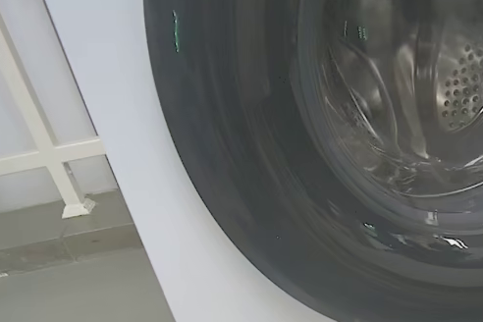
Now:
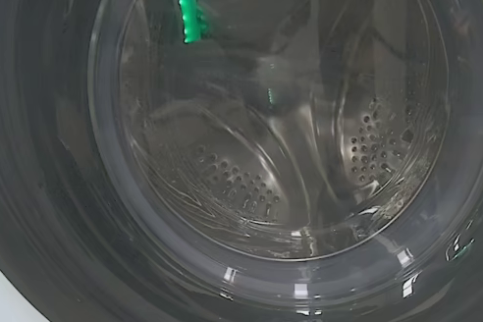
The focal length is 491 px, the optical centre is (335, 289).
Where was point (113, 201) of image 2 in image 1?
[298, 126]
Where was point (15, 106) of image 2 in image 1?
[230, 19]
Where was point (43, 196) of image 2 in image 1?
[242, 118]
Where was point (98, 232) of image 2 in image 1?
[284, 157]
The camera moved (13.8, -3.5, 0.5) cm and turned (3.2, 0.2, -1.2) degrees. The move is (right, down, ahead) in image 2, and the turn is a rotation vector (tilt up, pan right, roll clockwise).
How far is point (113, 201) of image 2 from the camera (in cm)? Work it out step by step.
In image 1: (298, 126)
Lens distortion: small
With the camera's turn undone = (298, 126) rotated by (-3.2, -0.2, 1.2) degrees = (300, 155)
Shift in x = 300 − 113 = 187 px
Pixels from centre = 300 − 335 = -35 px
Depth = (focal length × move right − pixels from centre × move ahead) ÷ shift = (491 × 13.8 − (-35) × 0.5) ÷ 187 = (6775.8 − (-17.5)) ÷ 187 = 6793.3 ÷ 187 = 36.3 cm
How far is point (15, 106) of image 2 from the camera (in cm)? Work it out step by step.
In image 1: (230, 19)
Lens distortion: too large to triangulate
Depth ≈ 29.9 cm
